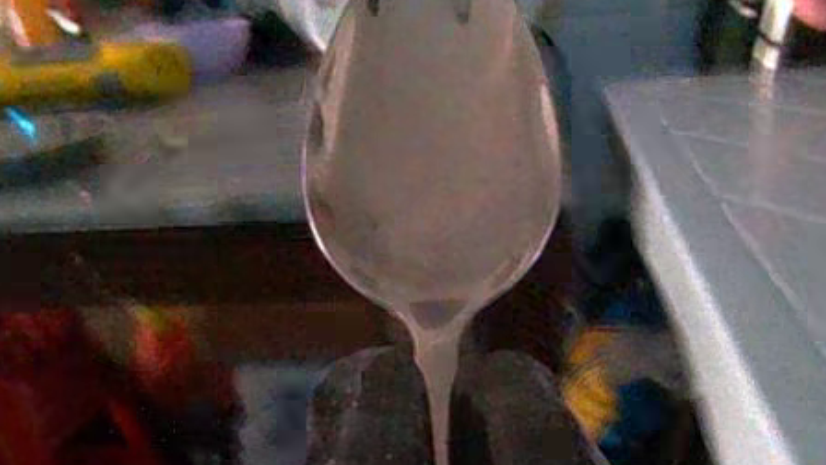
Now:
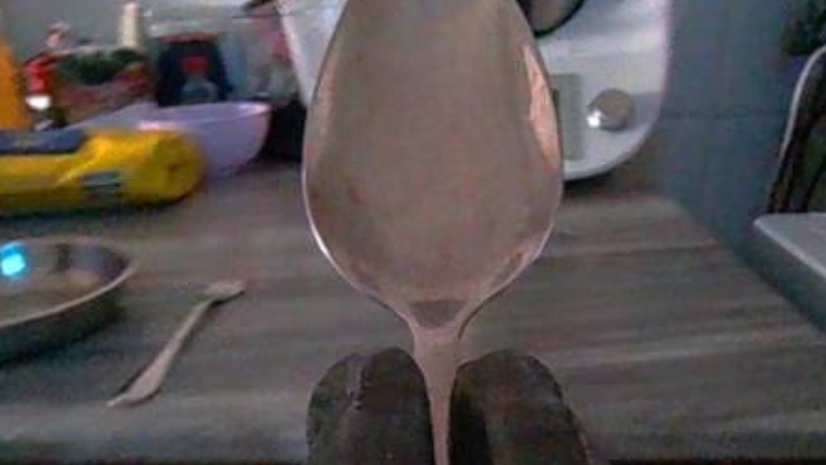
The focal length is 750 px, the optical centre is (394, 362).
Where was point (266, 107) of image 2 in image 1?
[248, 22]
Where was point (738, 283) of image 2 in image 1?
hidden
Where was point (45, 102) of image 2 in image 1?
[74, 26]
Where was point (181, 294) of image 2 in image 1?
[155, 145]
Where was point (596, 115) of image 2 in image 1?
hidden
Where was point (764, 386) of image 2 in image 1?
hidden
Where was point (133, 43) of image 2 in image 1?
out of view
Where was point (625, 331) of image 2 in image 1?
hidden
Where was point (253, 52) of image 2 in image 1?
out of view
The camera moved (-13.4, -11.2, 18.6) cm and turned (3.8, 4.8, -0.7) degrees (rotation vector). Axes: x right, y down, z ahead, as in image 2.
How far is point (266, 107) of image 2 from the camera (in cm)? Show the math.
Same point in image 1: (248, 22)
Lens distortion: small
Without the rotation = (248, 22) rotated by (-3.8, -4.8, 0.7) degrees = (190, 72)
Shift in x = 190 - 266 = -76 px
Pixels from centre = 190 - 394 = -204 px
Depth = (focal length * move right - pixels from centre * move ahead) / shift = (750 * (-13.4) - (-204) * 18.6) / (-76) = (-10050 - (-3794.4)) / (-76) = -6255.6 / (-76) = 82.3 cm
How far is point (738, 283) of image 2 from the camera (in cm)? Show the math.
Same point in image 1: hidden, so can't triangulate
Depth: about 45.7 cm
